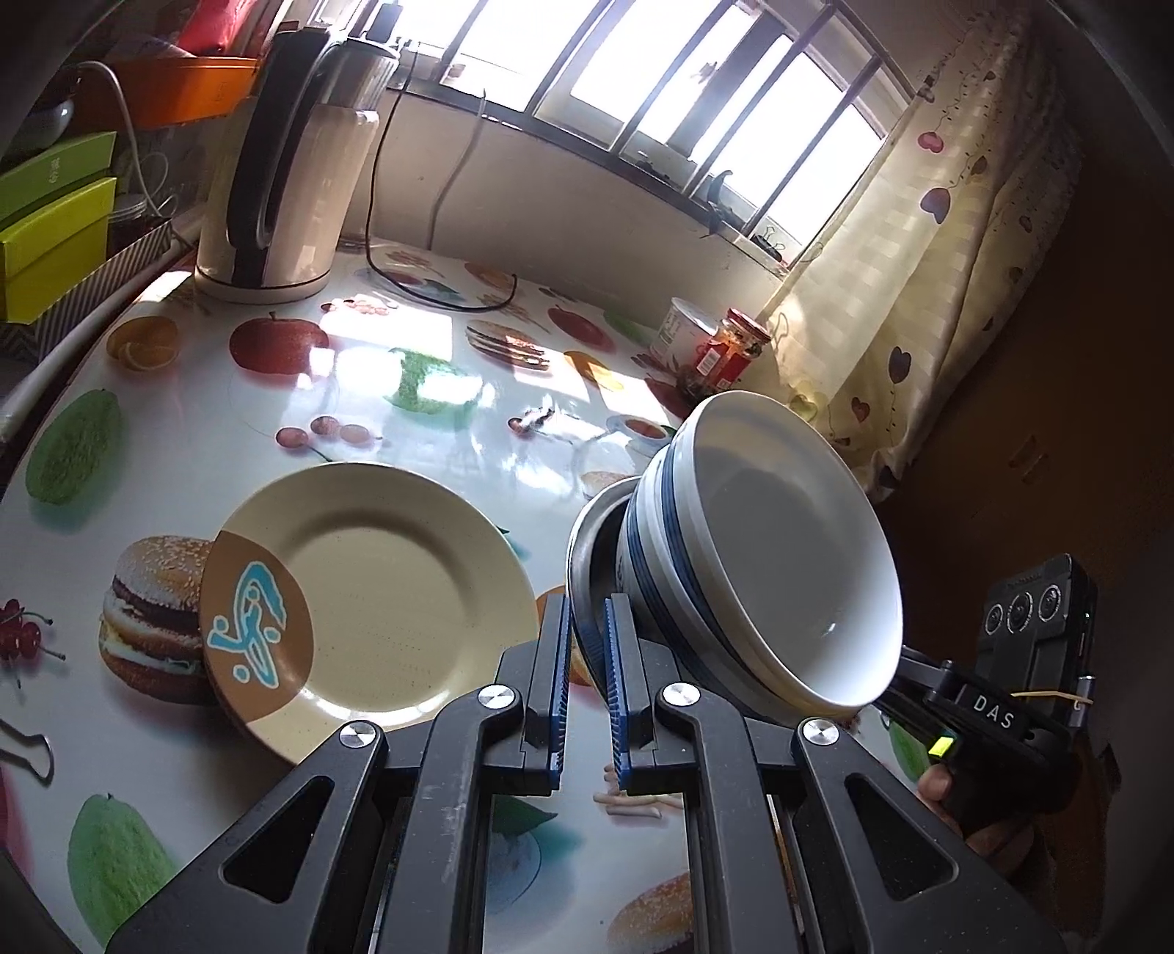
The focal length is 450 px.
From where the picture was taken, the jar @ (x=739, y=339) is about 49.7 cm away.
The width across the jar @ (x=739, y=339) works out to 5.5 cm.
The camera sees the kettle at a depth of 25.0 cm.
